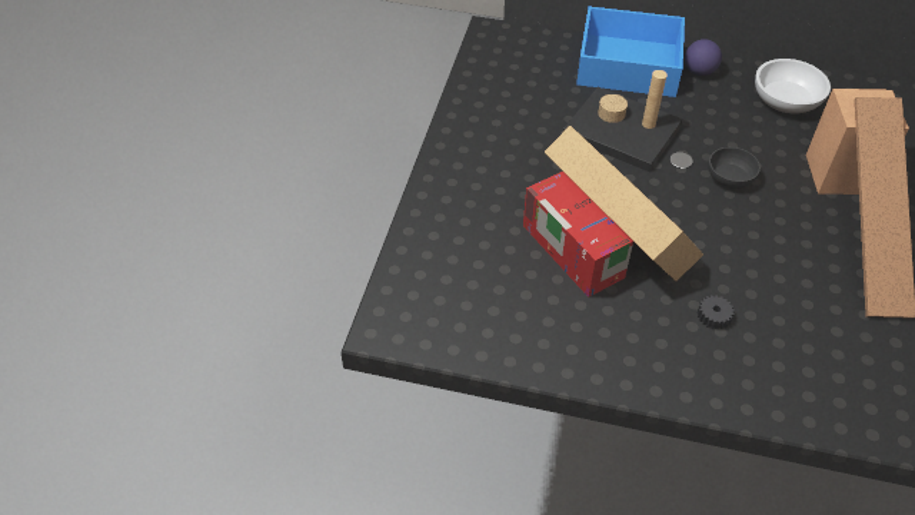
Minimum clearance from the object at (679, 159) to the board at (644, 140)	0.010 m
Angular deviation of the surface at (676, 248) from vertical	1°
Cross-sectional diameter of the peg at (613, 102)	0.031 m
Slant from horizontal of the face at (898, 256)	30°
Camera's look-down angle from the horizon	49°
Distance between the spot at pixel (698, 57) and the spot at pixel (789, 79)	0.115 m
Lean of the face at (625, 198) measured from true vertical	54°
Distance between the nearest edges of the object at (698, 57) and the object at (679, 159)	0.130 m
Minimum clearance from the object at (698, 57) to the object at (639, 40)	0.006 m
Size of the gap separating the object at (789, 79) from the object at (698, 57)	0.044 m
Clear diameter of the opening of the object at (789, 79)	0.076 m
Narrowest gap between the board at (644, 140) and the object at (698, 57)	0.084 m
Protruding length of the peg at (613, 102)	0.016 m
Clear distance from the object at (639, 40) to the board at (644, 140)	0.014 m
